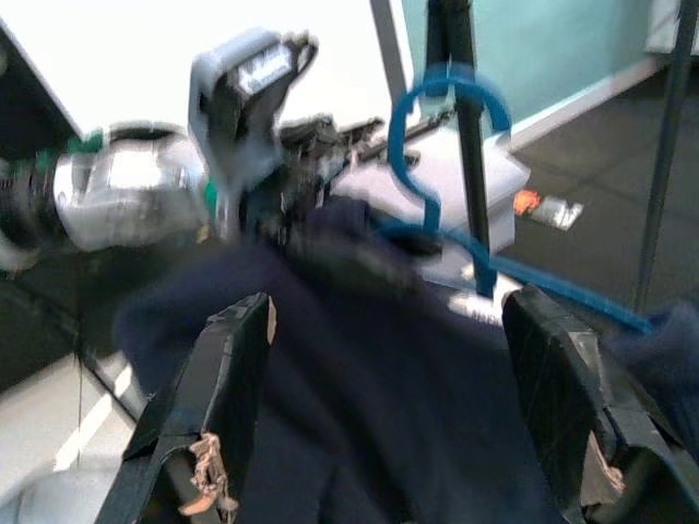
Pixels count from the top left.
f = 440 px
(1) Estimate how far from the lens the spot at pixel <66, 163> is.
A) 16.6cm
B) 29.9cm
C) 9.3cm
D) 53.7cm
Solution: B) 29.9cm
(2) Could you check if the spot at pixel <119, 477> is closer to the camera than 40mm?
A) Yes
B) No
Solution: B) No
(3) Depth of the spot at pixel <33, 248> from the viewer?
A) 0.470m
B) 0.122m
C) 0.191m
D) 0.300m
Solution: D) 0.300m
